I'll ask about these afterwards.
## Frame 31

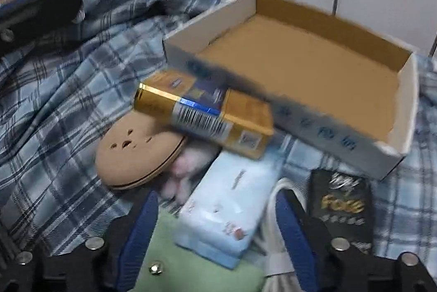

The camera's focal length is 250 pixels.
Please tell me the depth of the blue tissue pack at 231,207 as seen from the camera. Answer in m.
0.137 metres.
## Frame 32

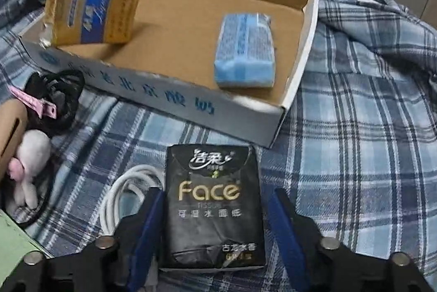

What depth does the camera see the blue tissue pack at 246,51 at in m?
0.169 metres.
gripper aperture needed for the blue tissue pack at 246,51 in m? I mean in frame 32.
0.042 metres.
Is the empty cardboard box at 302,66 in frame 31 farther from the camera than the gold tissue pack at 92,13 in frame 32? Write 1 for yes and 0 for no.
1
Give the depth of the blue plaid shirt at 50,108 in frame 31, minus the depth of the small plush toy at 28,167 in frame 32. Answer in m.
0.114 metres.
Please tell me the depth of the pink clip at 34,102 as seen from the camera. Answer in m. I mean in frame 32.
0.150 metres.
